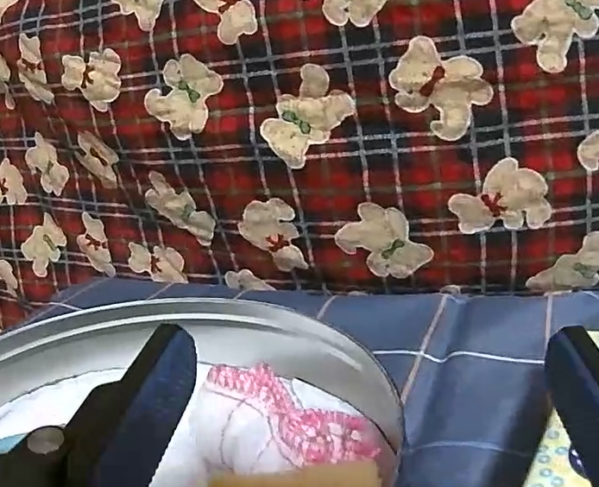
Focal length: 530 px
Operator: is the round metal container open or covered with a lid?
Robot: open
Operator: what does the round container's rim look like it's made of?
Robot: shiny metal
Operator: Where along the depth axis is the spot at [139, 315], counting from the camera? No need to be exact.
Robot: 13 in
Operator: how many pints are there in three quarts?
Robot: there are six pints in three quarts.
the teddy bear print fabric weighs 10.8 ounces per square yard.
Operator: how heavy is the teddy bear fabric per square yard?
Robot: 10.8 ounces
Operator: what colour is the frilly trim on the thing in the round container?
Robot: pink and white
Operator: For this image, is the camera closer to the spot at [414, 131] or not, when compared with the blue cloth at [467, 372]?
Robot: no
